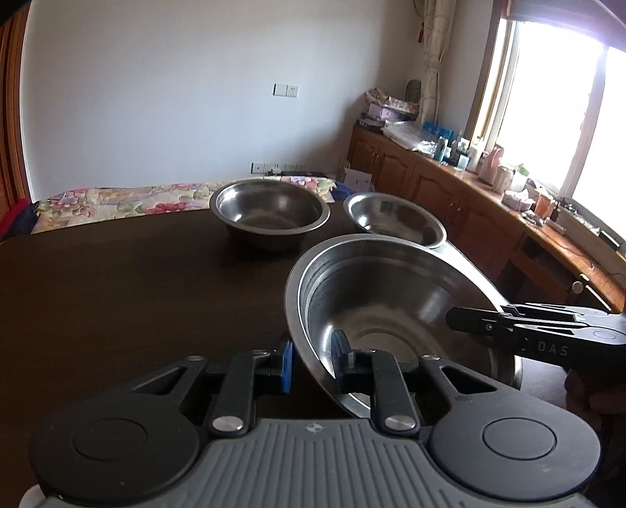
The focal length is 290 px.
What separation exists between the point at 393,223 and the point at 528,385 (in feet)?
0.88

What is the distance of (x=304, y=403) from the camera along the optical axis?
17.7cm

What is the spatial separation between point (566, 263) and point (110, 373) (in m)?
1.31

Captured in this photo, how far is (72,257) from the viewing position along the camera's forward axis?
0.24 m

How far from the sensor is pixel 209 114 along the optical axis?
1633mm

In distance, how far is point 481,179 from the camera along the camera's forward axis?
1399 mm

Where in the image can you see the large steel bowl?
[391,308]

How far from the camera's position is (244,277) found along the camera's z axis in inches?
10.79

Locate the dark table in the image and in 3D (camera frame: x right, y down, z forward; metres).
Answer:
(137, 281), at (-0.170, 0.009, 0.240)

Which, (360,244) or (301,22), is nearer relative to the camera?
(360,244)

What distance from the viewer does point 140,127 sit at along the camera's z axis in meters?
1.49

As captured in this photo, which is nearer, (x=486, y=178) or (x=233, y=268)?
(x=233, y=268)

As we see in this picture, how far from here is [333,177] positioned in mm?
2198

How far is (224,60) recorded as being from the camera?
4.687 feet

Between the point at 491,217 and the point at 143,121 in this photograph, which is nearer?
the point at 491,217

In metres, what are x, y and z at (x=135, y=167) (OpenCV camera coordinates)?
(-1.244, -0.719, 1.638)

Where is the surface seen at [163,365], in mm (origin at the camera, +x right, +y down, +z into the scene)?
(-110, 68, 183)

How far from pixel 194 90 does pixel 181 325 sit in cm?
187.8

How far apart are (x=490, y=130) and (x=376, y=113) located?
0.80m
